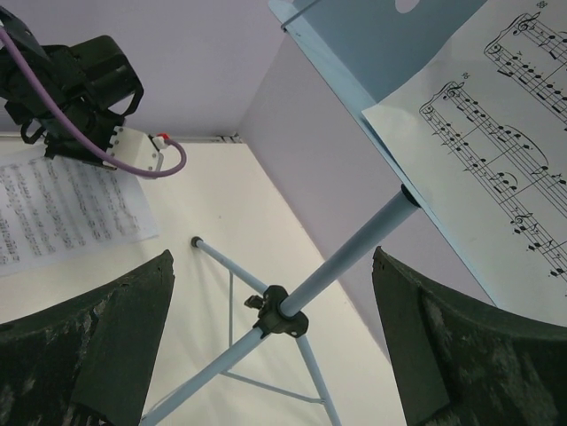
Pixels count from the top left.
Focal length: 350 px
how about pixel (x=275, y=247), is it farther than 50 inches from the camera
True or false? False
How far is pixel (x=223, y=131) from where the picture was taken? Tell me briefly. Seen from the camera, pixel (x=223, y=131) lies at a depth of 37.9 inches.
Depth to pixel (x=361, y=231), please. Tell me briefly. In camera coordinates, pixel (x=361, y=231) has a depth of 11.3 inches.
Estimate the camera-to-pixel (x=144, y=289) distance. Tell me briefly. Pixel (x=144, y=289) has a depth from the camera of 4.7 inches.
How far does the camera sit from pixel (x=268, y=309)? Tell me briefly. Seen from the camera, pixel (x=268, y=309) lies at a depth of 14.6 inches.
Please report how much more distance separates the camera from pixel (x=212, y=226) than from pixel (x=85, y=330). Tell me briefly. Compared with pixel (x=85, y=330), pixel (x=212, y=226) is farther from the lens by 24.7 inches.
